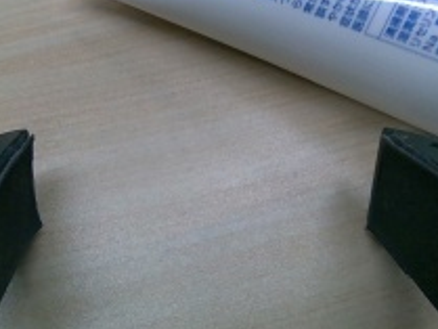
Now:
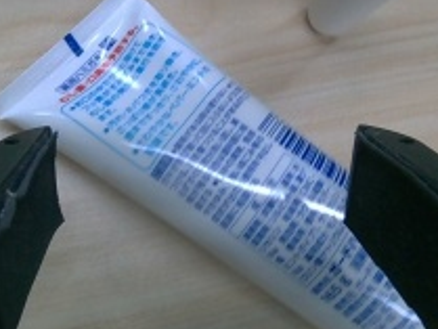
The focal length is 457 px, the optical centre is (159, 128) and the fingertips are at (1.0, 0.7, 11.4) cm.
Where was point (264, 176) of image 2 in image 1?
out of view
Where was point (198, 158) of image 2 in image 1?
out of view
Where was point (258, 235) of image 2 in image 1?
[407, 25]
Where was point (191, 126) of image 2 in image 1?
out of view
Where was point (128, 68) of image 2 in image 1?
out of view
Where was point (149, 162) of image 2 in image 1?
out of view
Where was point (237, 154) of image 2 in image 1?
out of view
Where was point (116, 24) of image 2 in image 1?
out of view
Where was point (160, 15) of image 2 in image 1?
out of view
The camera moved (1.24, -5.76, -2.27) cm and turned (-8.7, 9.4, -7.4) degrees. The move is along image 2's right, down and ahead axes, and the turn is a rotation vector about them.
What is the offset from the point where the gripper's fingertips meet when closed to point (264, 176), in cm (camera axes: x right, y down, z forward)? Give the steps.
In image 1: out of view, so can't triangulate
Depth ≈ 12.6 cm
Right of the camera = (x - centre x) * depth / focal length = (264 - 159) * 12.6 / 457 = 2.9 cm
Down from the camera = (y - centre y) * depth / focal length = (176 - 128) * 12.6 / 457 = 1.3 cm
From the fingertips = (right, down, depth) - fingertips = (2.9, 1.3, 12.6) - (1.0, 0.7, 11.4) = (1.9, 0.6, 1.2) cm
If I closed now, would that point be between the fingertips? maybe
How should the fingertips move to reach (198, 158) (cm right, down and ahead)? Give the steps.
In image 1: out of view, so can't triangulate
Depth ≈ 12.7 cm
Right of the camera = (x - centre x) * depth / focal length = (198 - 159) * 12.7 / 457 = 1.1 cm
Down from the camera = (y - centre y) * depth / focal length = (158 - 128) * 12.7 / 457 = 0.8 cm
From the fingertips = (right, down, depth) - fingertips = (1.1, 0.8, 12.7) - (1.0, 0.7, 11.4) = (0.1, 0.1, 1.3) cm
If I closed now, would that point be between the fingertips? maybe
